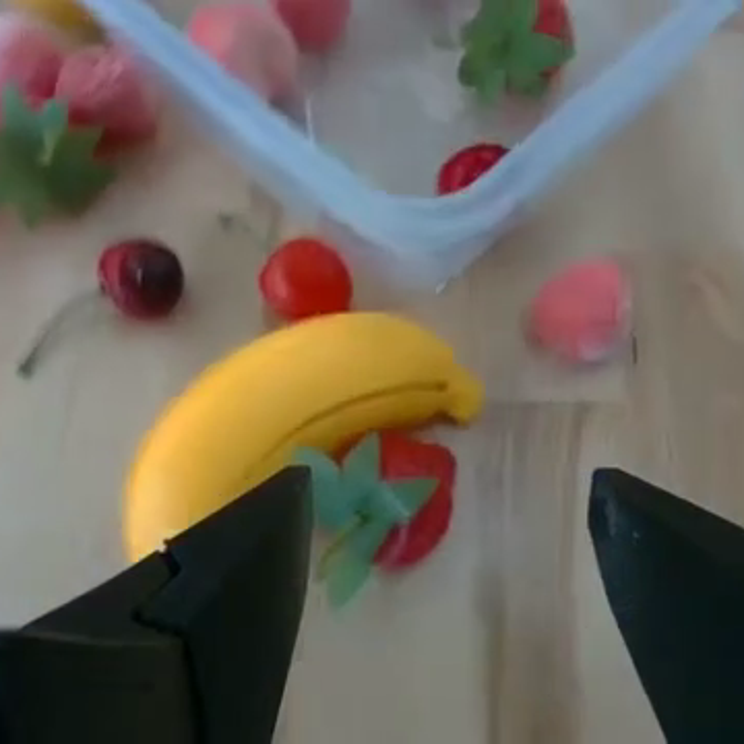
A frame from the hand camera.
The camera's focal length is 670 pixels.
Q: Is the gripper pointing at the yellow banana at (296, 414) with an error of more than 20 millimeters?
[A] No
[B] Yes
A: [B]
Q: Is the strawberry at (391, 503) off the gripper's direction of travel by a distance of at most 45 millimeters?
[A] Yes
[B] No
A: [A]
